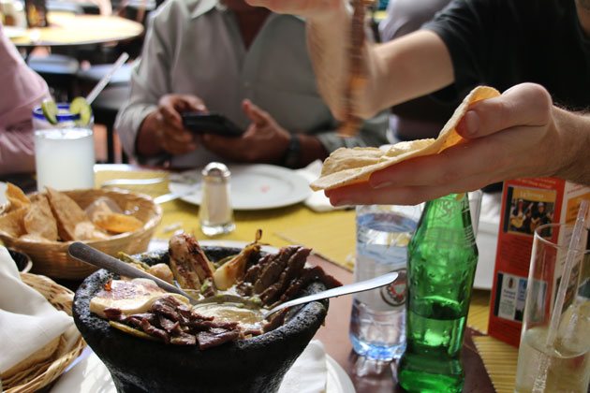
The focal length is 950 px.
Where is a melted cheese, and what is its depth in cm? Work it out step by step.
Position in the image: (129, 297)
Opposite edges: (90, 301), (185, 298)
Size in the image = √((185 − 90)² + (301 − 298)²) = 95 px
True size ≈ 7.7 cm
Distance = focal length × true size / size in the image = 950 × 7.7 / 95 = 77.0 cm
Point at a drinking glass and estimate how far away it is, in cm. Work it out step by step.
Position in the image: (63, 151)
Opposite edges: (57, 104), (70, 189)
Size in the image = √((70 − 57)² + (189 − 104)²) = 86 px
True size ≈ 11.8 cm
Distance = focal length × true size / size in the image = 950 × 11.8 / 86 = 130.3 cm
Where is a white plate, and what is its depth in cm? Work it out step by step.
Position in the image: (253, 186)
Opposite edges: (169, 186), (309, 188)
Size in the image = √((309 − 169)² + (188 − 186)²) = 140 px
True size ≈ 20.9 cm
Distance = focal length × true size / size in the image = 950 × 20.9 / 140 = 141.8 cm
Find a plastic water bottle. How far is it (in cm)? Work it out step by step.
Position in the image: (378, 261)
Opposite edges: (376, 358), (388, 205)
Size in the image = √((388 − 376)² + (358 − 205)²) = 153 px
True size ≈ 15.4 cm
Distance = focal length × true size / size in the image = 950 × 15.4 / 153 = 95.6 cm
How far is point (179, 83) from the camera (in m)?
1.839
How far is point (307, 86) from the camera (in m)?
1.851
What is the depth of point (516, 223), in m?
0.949
